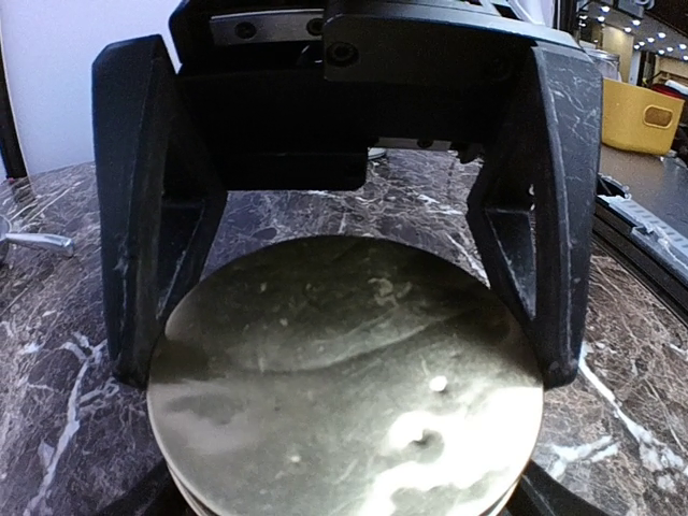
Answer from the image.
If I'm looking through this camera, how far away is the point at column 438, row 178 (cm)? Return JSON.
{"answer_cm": 33.7}

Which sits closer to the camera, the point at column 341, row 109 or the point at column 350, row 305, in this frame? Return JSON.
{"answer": "point at column 350, row 305"}

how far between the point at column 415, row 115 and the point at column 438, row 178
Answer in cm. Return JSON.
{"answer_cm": 24.6}

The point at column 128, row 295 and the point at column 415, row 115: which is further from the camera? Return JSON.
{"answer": "point at column 415, row 115"}

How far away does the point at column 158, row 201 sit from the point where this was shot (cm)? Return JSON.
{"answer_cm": 7.3}

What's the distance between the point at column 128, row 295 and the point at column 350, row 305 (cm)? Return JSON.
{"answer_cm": 4.7}

